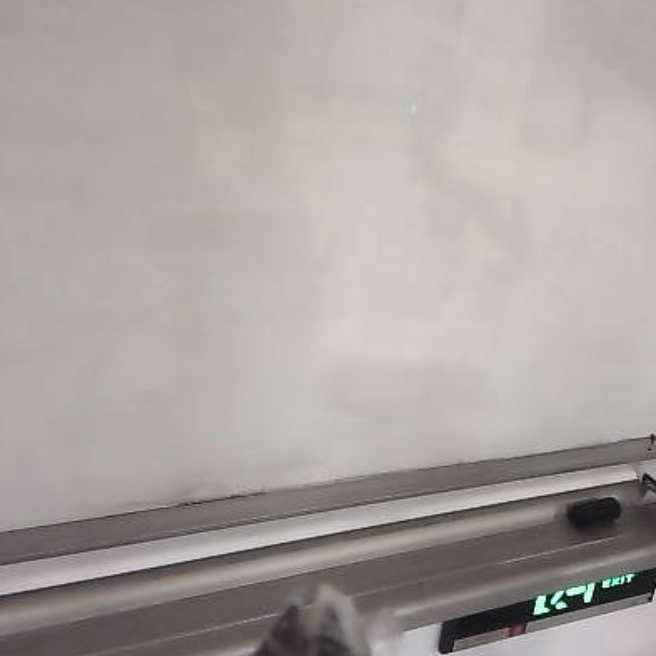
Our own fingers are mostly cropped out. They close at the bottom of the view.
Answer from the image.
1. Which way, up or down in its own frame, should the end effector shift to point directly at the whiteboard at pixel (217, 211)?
Move down.
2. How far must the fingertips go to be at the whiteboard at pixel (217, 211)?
252 millimetres from the fingertips.
